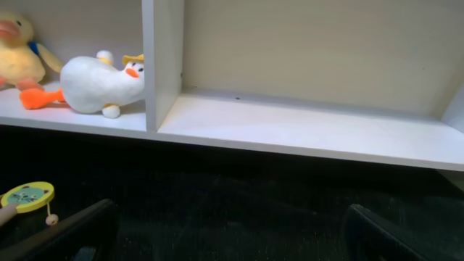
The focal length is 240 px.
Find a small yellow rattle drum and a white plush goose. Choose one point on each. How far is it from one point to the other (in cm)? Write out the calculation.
Small yellow rattle drum: at (26, 197), depth ≈ 28.1 cm
White plush goose: at (101, 83), depth ≈ 30.2 cm
Difference in the image plane ≈ 16.2 cm
Depth difference = 30.2 - 28.1 = 2.1 cm
Distance = sqrt(difference in the image plane^2 + depth difference^2) = sqrt(16.2^2 + 2.1^2) = 16.3 cm
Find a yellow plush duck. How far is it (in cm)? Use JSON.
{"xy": [17, 47], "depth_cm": 35.9}
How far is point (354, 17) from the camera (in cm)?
42.2
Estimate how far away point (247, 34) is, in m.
0.43
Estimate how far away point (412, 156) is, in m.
0.33
